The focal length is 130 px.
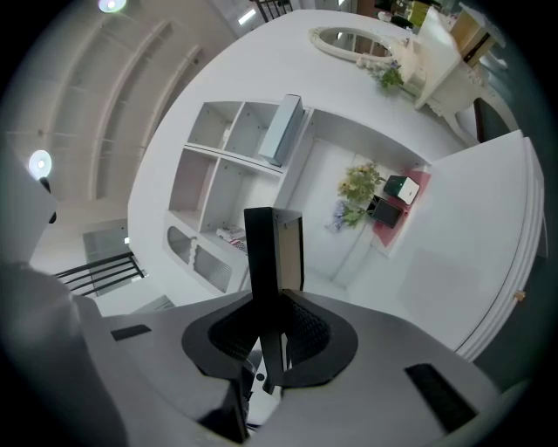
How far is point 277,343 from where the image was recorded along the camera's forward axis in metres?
0.090

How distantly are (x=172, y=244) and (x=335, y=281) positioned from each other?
3.447ft

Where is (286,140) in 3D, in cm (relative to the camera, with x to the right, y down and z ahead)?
(3.1, -28.7, 41.2)

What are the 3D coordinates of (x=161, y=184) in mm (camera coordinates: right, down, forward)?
(-1190, -408, 1074)

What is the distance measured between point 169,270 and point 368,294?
1.807 meters

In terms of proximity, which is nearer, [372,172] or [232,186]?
[372,172]

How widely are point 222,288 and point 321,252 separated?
570 mm

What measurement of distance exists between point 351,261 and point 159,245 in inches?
72.06

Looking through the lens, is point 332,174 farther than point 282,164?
Yes

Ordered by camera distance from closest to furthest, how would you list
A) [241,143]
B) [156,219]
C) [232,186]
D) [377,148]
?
[377,148] → [241,143] → [232,186] → [156,219]

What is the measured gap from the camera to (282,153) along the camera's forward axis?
0.433m

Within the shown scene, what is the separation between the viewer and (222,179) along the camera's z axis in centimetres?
63.6

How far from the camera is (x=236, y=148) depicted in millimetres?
609

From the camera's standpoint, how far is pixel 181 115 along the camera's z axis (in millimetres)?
941

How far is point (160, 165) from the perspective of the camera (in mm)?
1068

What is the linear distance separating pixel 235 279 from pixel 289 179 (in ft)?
1.719

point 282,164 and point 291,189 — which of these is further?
point 291,189

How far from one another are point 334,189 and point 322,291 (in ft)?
1.674

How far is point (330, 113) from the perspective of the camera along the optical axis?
397 millimetres

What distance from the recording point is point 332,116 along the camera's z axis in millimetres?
413

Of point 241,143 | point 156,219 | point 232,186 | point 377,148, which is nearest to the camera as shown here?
point 377,148

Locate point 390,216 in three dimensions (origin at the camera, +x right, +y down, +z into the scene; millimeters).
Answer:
(457, -30, 442)

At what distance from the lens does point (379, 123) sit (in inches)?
20.28
